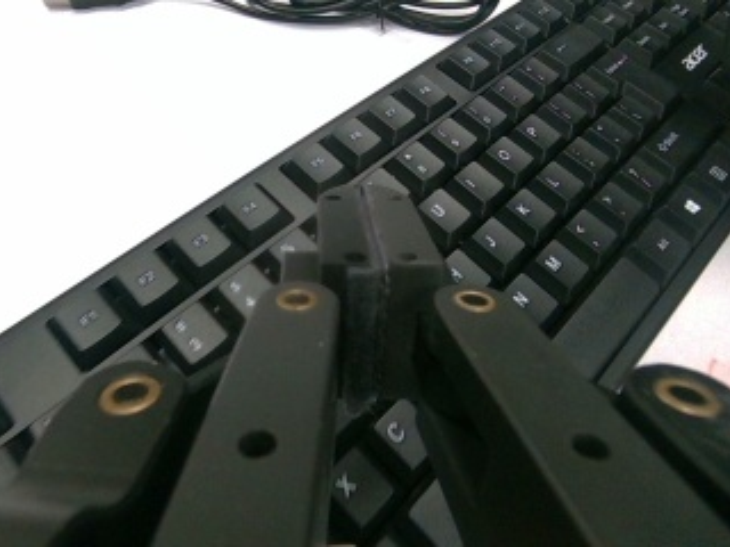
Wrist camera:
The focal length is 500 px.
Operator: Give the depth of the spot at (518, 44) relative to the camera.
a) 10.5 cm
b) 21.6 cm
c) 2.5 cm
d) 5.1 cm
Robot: b
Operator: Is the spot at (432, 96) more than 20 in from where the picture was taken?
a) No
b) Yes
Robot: a
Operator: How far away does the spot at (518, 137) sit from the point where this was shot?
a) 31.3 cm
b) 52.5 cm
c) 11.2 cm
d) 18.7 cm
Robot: d
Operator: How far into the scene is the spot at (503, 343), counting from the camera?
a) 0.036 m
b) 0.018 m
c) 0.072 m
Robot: c
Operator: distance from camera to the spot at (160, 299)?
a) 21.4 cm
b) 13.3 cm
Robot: b
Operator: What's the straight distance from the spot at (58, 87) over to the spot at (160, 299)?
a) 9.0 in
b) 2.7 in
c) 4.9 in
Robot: c
